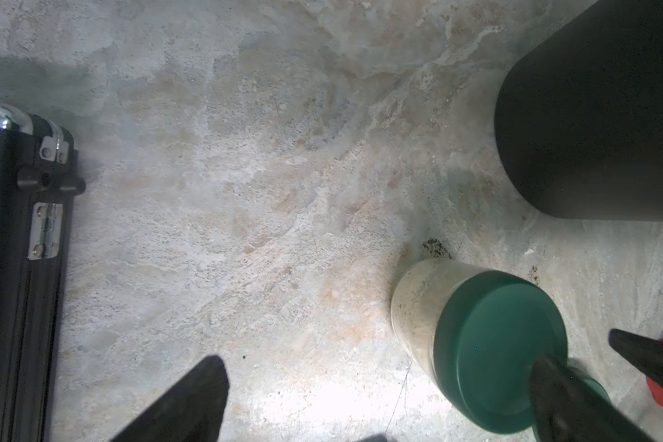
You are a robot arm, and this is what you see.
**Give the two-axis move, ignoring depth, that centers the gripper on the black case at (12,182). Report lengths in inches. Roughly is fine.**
Left 8 inches, up 1 inch.

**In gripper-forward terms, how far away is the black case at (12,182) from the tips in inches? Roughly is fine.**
About 4 inches.

